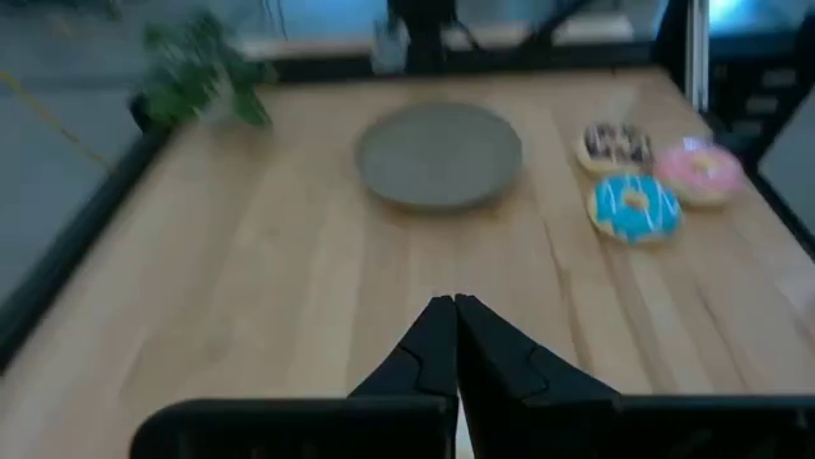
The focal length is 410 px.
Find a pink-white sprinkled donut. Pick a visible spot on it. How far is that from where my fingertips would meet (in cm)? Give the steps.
Where the fingertips would meet: at (448, 305), depth ≈ 11.0 cm
Pink-white sprinkled donut: at (697, 167), depth ≈ 40.4 cm
Forward = object depth − fingertip depth = 40.4 − 11.0 = 29.4 cm
Right of the fingertips ≈ 27.3 cm
Down from the fingertips ≈ -8.4 cm
Straight-line distance = √(forward² + right² + down²) = √(29.4² + 27.3² + (-8.4)²) = 41.0 cm
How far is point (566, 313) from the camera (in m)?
0.34
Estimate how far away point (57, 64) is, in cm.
237.2
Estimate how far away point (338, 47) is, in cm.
66.1
